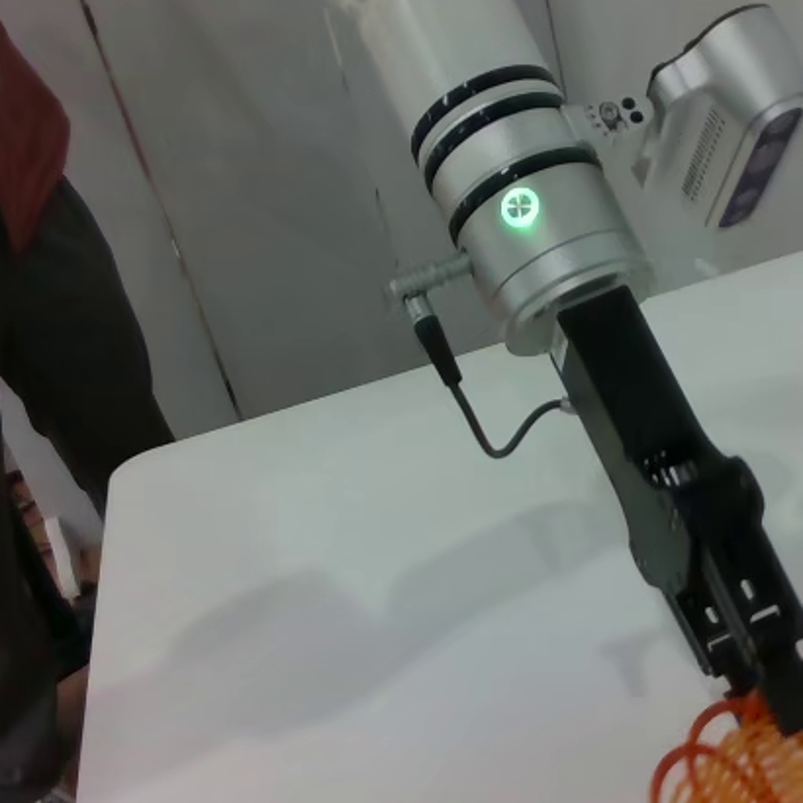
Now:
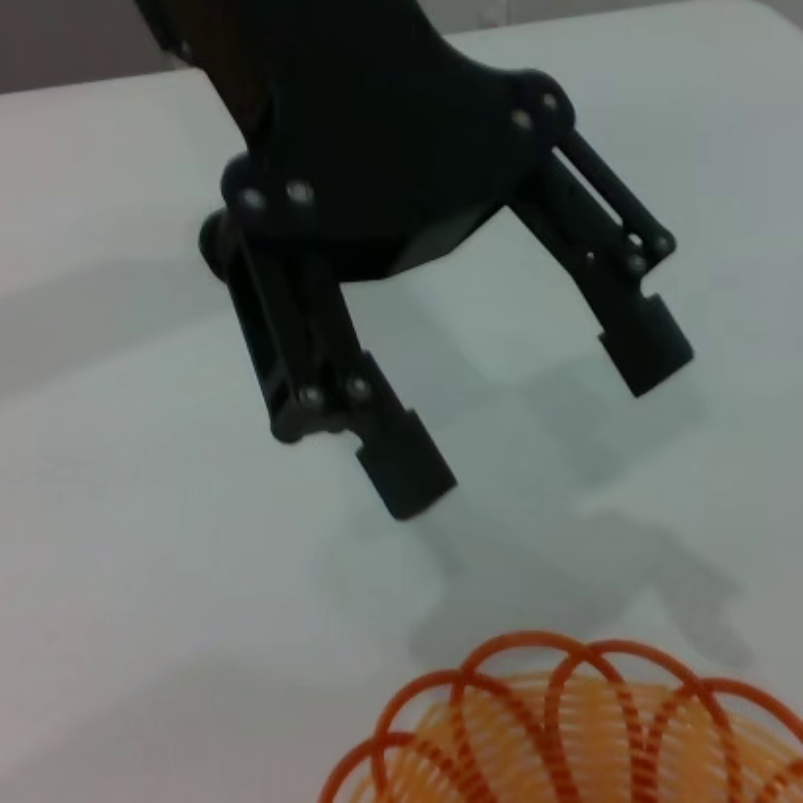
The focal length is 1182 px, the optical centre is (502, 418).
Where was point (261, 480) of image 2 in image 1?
[567, 627]
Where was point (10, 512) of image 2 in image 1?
[380, 669]
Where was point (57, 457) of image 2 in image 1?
[409, 628]
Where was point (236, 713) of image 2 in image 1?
[571, 793]
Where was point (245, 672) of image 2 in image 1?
[575, 763]
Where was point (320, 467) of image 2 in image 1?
[612, 612]
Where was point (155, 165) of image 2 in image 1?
[454, 419]
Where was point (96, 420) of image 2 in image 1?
[434, 599]
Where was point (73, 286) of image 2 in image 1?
[404, 511]
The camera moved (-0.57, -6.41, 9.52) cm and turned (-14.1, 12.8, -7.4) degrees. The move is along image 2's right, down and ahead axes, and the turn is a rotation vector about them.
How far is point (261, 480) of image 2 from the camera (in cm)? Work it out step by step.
In image 1: (567, 627)
Lens distortion: small
Without the rotation = (567, 627) rotated by (14.1, -12.8, 7.4) degrees = (292, 324)
Shift in y = 324 - 480 = -156 px
Pixels from centre = 324 - 418 = -94 px
Depth = (focal length · move down - pixels from centre · move ahead) / shift = (1182 · (-6.41) - (-94) · 9.52) / (-156) = (-7576.62 - (-894.88)) / (-156) = -6681.74 / (-156) = 42.8 cm
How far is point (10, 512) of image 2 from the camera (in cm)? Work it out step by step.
In image 1: (380, 669)
Lens distortion: small
Without the rotation = (380, 669) rotated by (14.1, -12.8, 7.4) degrees = (93, 343)
Shift in y = 343 - 512 = -169 px
Pixels from centre = 343 - 418 = -75 px
Depth = (focal length · move down - pixels from centre · move ahead) / shift = (1182 · (-6.41) - (-75) · 9.52) / (-169) = (-7576.62 - (-714)) / (-169) = -6862.62 / (-169) = 40.6 cm
